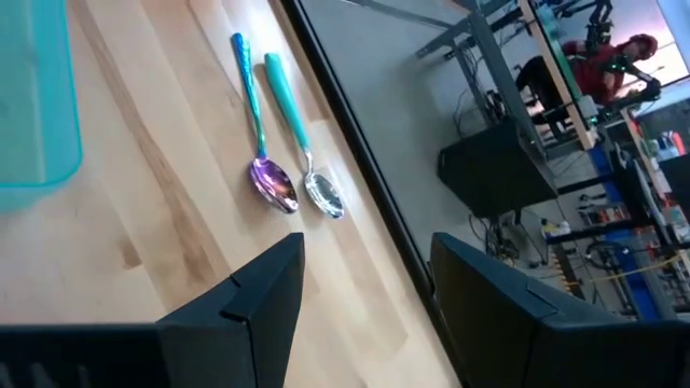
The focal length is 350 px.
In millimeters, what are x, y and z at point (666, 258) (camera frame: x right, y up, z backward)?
(2303, -464, -2480)

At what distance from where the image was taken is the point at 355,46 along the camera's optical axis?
215.6 centimetres

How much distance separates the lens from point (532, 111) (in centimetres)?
263.8

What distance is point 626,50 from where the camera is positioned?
2.522m

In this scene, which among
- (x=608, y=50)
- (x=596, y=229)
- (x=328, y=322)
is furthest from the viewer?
(x=596, y=229)

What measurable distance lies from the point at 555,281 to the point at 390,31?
254.3cm

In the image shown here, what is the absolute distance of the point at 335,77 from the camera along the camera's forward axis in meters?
0.446

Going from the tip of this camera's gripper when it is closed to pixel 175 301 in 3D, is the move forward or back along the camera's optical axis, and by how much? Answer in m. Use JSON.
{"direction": "forward", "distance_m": 0.139}

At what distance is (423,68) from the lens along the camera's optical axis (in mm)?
2747

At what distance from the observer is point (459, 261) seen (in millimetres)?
86

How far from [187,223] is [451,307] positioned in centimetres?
23.4

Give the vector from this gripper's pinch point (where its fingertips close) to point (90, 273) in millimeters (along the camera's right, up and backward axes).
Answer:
(-170, -32, -109)

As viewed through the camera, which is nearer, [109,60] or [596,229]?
[109,60]

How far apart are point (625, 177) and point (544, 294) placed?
10.545ft

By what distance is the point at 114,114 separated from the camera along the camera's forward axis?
259 millimetres

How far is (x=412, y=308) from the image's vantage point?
429 millimetres

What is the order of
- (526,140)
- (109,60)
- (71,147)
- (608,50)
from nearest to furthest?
(71,147)
(109,60)
(526,140)
(608,50)

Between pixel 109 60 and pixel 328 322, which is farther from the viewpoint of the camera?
pixel 328 322

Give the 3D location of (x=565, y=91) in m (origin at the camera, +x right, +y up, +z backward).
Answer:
(1.406, 0.647, -2.210)

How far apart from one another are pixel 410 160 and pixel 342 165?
1.814 meters

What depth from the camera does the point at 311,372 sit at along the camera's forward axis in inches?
12.02

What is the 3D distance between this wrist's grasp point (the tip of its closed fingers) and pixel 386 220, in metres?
0.339

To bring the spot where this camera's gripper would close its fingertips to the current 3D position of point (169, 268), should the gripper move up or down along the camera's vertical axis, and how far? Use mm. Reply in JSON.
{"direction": "down", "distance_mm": 36}

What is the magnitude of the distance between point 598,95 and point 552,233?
4.024ft

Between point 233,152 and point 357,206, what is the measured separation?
16.1 centimetres

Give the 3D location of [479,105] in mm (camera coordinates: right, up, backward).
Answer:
(1075, 698, -2781)
